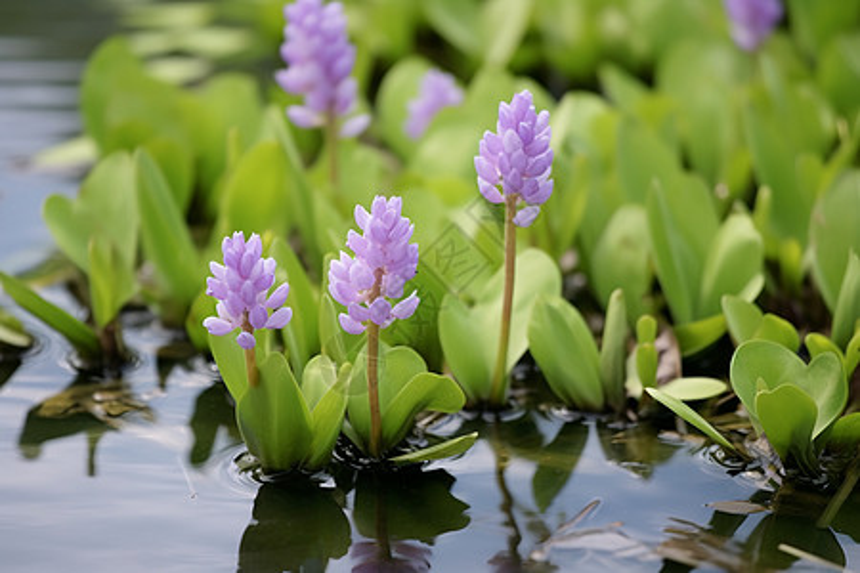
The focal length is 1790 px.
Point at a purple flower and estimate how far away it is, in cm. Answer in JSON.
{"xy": [375, 268], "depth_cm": 104.8}
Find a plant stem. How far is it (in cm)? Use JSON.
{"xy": [507, 306], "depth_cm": 115.0}
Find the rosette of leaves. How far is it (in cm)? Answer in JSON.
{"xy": [285, 405], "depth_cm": 108.2}
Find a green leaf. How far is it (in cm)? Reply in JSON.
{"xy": [167, 235], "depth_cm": 133.1}
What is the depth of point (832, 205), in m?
1.321
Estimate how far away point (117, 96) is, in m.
1.589
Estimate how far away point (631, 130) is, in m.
1.411
